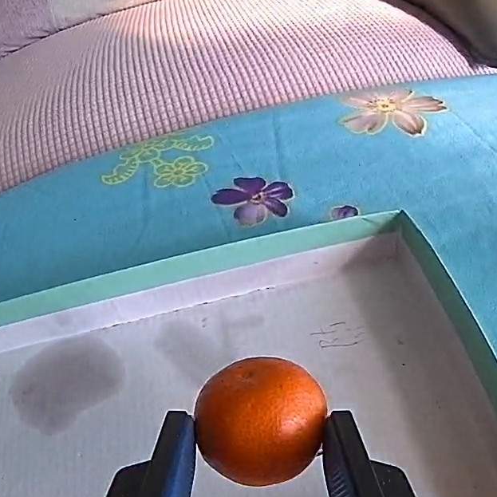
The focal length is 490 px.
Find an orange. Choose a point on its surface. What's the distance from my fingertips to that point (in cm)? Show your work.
Where the fingertips would meet: pixel (257, 434), depth ≈ 12.9 cm
Orange: pixel (258, 412), depth ≈ 11.6 cm
Ahead = object depth - fingertip depth = 11.6 - 12.9 = -1.3 cm
Right of the fingertips ≈ 0.0 cm
Down from the fingertips ≈ -0.9 cm
Total distance = √(ahead² + right² + down²) = √((-1.3)² + 0.0² + (-0.9)²) = 1.6 cm
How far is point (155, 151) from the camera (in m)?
0.341
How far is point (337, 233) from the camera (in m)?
0.224
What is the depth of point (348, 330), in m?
0.219
